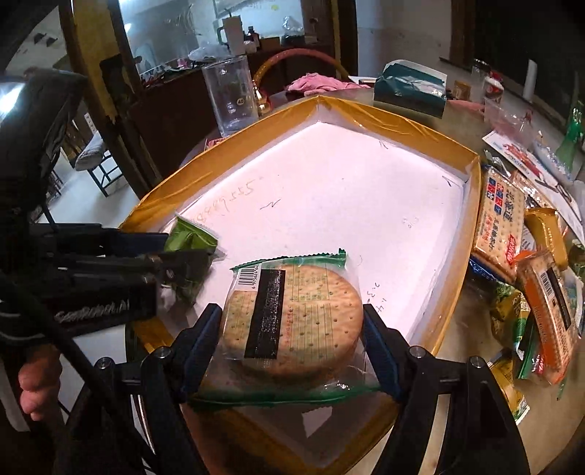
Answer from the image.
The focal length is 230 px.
What's the camera's distance to the green snack packet at pixel column 190, row 238 in millimeters? Digits only.
150
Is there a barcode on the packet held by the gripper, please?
Yes, there is.
Point column 148, row 170 to the green snack packet at pixel column 190, row 238, how far in millimeters? Digits only.
1125
How far is point column 372, row 155 from me, looking through this camera in millimeters? Digits only.
229
For point column 403, row 303 and point column 207, row 343, whose distance to the camera is larger?
point column 403, row 303
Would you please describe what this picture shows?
A black gripper holds a clear packet of round, biscuit-like items over a white tray with a taped rim, on a cluttered table with many snack packets to the right.
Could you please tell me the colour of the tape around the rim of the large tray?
Yellowish-brown
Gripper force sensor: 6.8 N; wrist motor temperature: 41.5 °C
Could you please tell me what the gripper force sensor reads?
The gripper force sensor reads 6.8 N.
